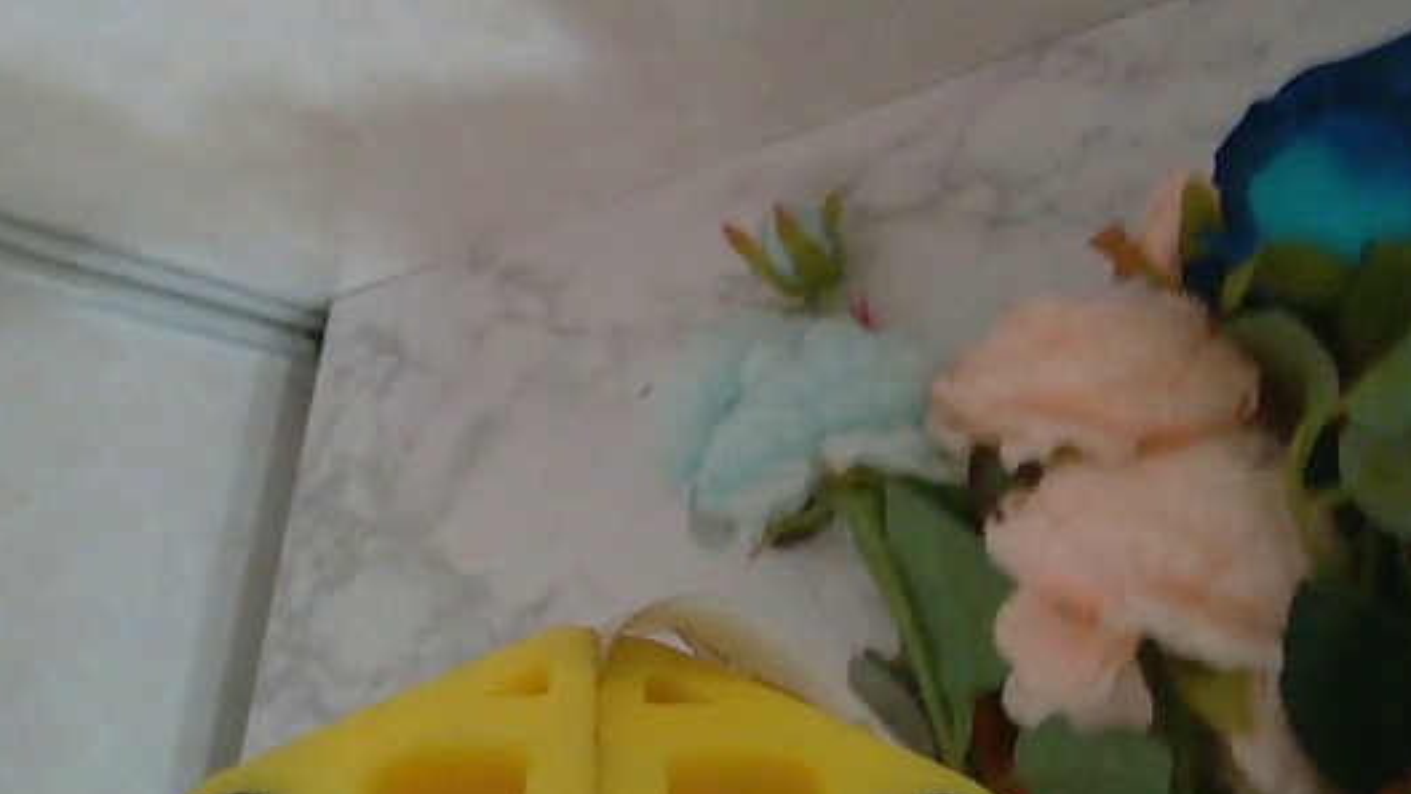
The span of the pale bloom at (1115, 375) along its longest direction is 6.3 centimetres.
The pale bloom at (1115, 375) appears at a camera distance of 21.0 centimetres.
